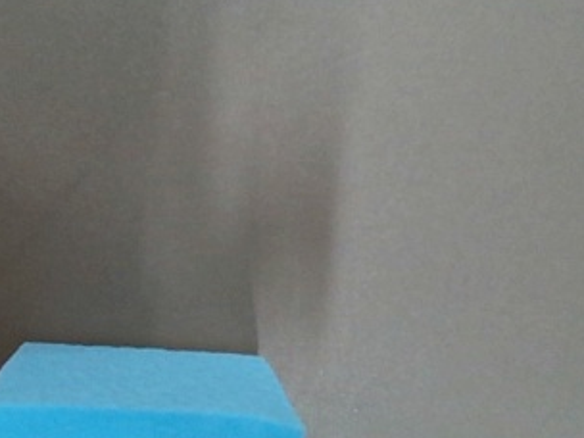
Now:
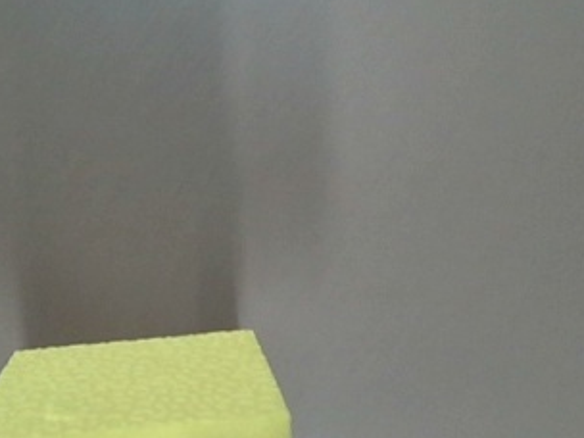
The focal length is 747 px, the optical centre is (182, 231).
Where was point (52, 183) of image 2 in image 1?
out of view
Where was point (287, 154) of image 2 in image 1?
out of view
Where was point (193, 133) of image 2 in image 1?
out of view
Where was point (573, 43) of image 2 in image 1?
out of view
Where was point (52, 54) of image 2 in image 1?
out of view
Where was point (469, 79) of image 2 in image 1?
out of view
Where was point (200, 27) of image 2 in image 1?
out of view
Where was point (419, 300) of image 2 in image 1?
out of view
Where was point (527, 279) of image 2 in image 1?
out of view
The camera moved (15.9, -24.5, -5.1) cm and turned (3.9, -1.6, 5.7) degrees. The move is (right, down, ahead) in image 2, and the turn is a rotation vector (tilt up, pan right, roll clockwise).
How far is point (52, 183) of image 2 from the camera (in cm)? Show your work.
Match in image 1: out of view, so can't triangulate
Estimated depth ≈ 22.0 cm
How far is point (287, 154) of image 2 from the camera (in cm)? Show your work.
Match in image 1: out of view, so can't triangulate
Estimated depth ≈ 22.0 cm
